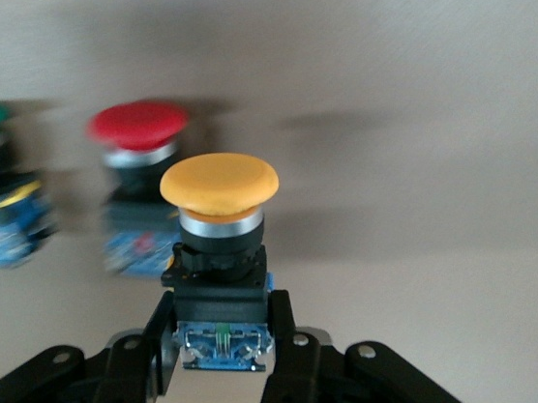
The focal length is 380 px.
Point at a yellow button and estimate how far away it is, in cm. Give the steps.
Location: (219, 184)
Opposite edges: (160, 188), (277, 180)
Span in pixels = sqrt((277 - 160)^2 + (188 - 180)^2) = 117 px
Real span: about 4.0 cm
Depth = focal length * real span / span in pixels = 380 * 4.0 / 117 = 13.0 cm
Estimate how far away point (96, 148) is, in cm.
19.0
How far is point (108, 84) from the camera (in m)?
0.174
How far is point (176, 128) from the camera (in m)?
0.159
